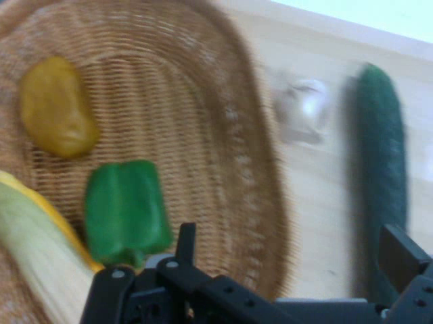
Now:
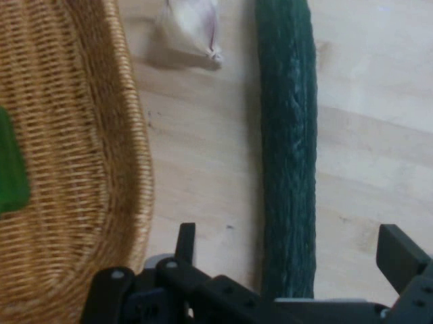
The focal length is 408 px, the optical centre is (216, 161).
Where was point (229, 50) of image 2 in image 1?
[329, 129]
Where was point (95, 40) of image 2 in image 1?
[236, 119]
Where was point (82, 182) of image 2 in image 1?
[211, 230]
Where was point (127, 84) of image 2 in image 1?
[277, 155]
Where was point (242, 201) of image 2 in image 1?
[343, 251]
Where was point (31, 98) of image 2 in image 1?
[171, 161]
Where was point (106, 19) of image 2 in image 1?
[261, 107]
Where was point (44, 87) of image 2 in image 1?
[182, 152]
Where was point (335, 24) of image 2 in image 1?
[412, 112]
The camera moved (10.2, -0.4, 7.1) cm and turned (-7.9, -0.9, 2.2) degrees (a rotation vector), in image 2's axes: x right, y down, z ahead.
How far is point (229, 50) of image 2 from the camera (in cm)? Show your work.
Same point in image 1: (329, 129)
Lens distortion: small
Corrected for the turn = (329, 129) rotated by (7.9, 0.9, -2.2) degrees = (336, 67)
Parallax in x = 336 − 229 = 107 px
Pixels from centre = 336 − 216 = 120 px
Depth = (focal length × move right − pixels from centre × move ahead) / parallax = (408 × 10.2 − 120 × 7.1) / 107 = (4161.6 − 852) / 107 = 3309.6 / 107 = 30.9 cm
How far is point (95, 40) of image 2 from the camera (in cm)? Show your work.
Same point in image 1: (236, 119)
Lens distortion: small
Corrected for the turn = (236, 119) rotated by (7.9, 0.9, -2.2) degrees = (240, 60)
Parallax in x = 240 − 95 = 145 px
Pixels from centre = 240 − 216 = 24 px
Depth = (focal length × move right − pixels from centre × move ahead) / parallax = (408 × 10.2 − 24 × 7.1) / 145 = (4161.6 − 170.4) / 145 = 3991.2 / 145 = 27.5 cm
